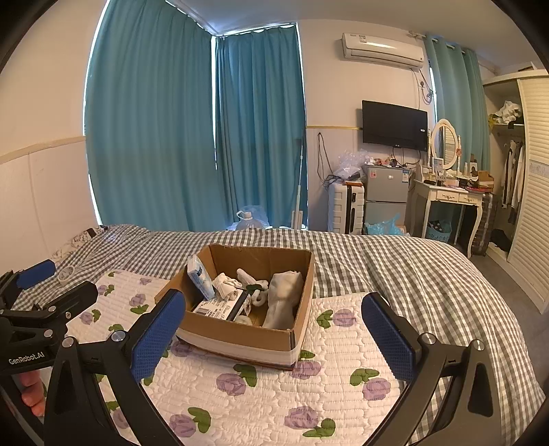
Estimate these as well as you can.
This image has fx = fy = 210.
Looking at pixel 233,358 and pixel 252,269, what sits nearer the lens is pixel 233,358.
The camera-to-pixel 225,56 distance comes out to 1.73 meters.
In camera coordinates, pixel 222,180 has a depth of 2.24 meters.
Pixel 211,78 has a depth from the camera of 1.77 meters.
